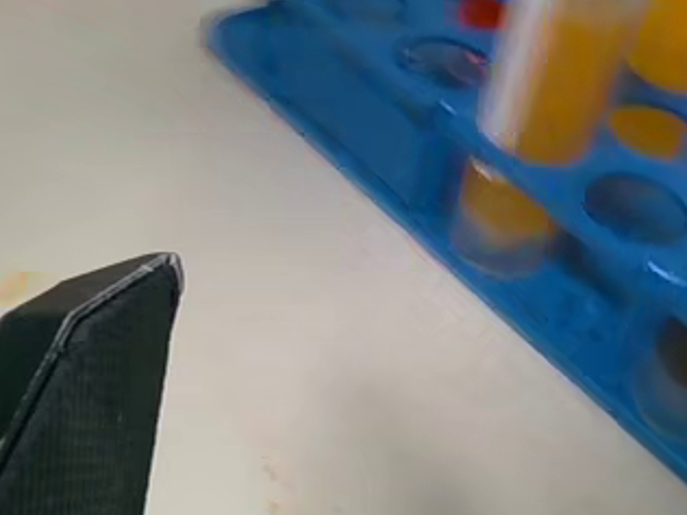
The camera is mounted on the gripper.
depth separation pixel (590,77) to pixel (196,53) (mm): 108
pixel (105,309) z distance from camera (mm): 81
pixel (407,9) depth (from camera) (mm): 268
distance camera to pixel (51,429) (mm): 69
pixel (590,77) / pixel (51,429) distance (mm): 171
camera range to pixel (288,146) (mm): 284
